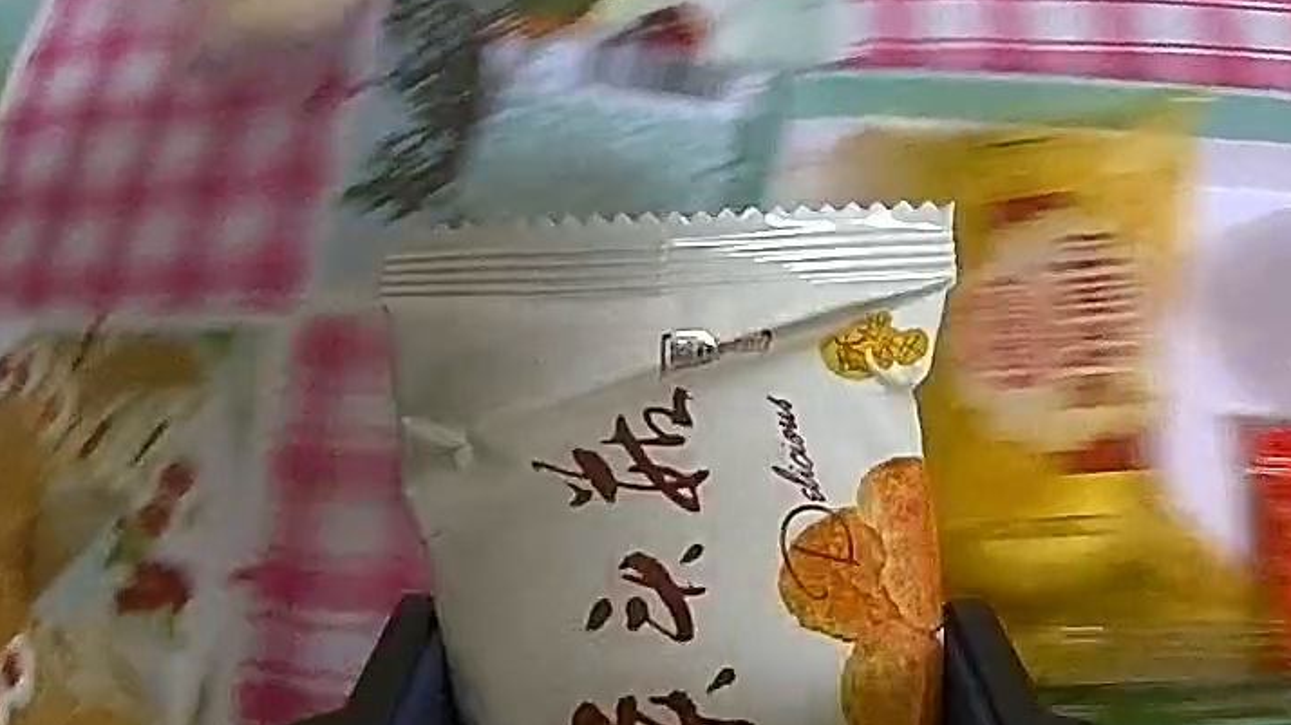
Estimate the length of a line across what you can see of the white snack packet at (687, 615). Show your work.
Physical size ≈ 5.0 cm
Edges: (440, 621), (939, 610)
Size in pixels = √((939 - 440)² + (621 - 610)²) = 499 px
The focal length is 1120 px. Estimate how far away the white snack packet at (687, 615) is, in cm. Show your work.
Distance from the camera = focal length · physical size / size in pixels = 1120 · 5.0 / 499 = 11.2 cm
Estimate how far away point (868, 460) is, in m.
0.113
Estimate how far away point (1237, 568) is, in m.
0.183
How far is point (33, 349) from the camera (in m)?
0.255
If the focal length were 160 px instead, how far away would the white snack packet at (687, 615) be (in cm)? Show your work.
Distance from the camera = focal length · physical size / size in pixels = 160 · 5.0 / 499 = 1.6 cm
